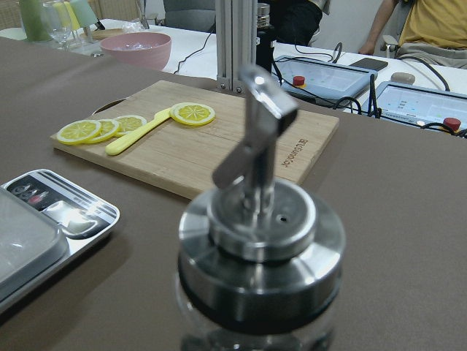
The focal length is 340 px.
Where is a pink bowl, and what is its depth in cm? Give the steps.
Position in the image: (151, 51)
Edge pixels: (100, 41), (169, 53)
Size in pixels = sqrt((169 - 100)**2 + (53 - 41)**2) = 70 px
Physical size ~ 19.4 cm
Depth = focal length * physical size / size in pixels = 340 * 19.4 / 70 = 94.2 cm
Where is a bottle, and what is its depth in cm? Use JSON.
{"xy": [33, 23], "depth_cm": 100.5}
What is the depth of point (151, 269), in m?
0.292
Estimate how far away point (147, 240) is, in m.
0.319
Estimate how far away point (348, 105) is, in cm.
74.6
